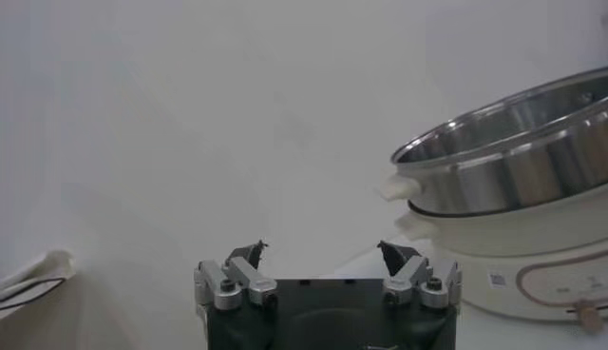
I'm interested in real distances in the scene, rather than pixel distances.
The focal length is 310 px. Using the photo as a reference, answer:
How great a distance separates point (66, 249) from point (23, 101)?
305 mm

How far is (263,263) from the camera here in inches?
28.10

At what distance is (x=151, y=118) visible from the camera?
2.103 ft

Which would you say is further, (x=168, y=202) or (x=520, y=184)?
(x=168, y=202)

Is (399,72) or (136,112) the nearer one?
(136,112)

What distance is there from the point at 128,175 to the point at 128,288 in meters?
0.25

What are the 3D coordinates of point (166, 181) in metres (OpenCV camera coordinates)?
(-0.294, 0.010, 0.660)

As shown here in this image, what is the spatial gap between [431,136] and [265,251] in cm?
42.7

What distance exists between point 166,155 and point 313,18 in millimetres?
426

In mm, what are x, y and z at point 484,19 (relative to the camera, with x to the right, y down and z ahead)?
(423, -369, 728)

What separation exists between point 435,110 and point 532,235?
469 mm

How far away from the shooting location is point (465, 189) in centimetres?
33.9

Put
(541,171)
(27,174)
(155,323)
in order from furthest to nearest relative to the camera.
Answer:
(155,323), (27,174), (541,171)

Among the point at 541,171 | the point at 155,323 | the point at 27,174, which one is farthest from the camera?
the point at 155,323

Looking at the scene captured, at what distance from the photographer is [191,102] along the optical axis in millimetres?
648

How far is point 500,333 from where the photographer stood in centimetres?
37.0

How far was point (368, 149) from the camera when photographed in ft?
2.35

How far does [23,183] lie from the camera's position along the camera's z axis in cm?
62.1

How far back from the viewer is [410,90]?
0.72m

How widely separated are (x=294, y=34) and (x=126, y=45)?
1.106 ft

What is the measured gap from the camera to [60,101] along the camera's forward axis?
613 mm

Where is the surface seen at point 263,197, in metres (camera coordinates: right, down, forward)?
(-0.093, 0.046, 0.693)

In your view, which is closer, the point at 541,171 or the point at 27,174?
the point at 541,171
